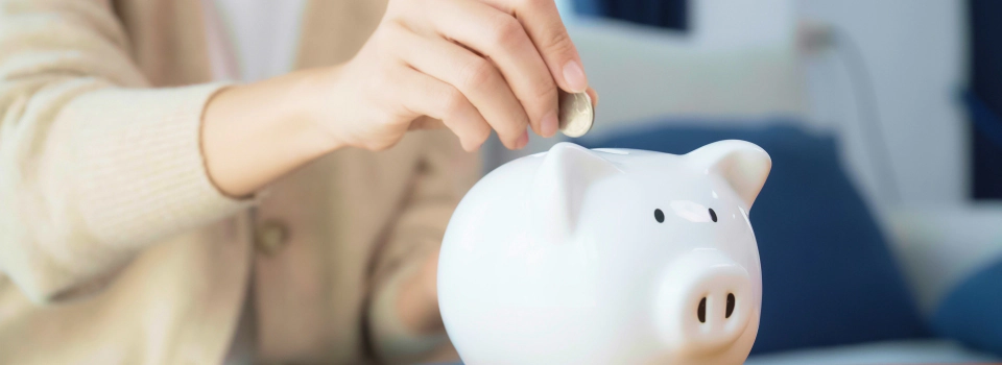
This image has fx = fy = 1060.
From the image, the width of the pig snout is estimated at 45 millimeters.
Measured point to point, the pig snout at (702, 302) and the pig ear at (564, 188) are 83 millimeters apart.
The estimated length of the pig ear at (564, 188) is 44 millimeters.
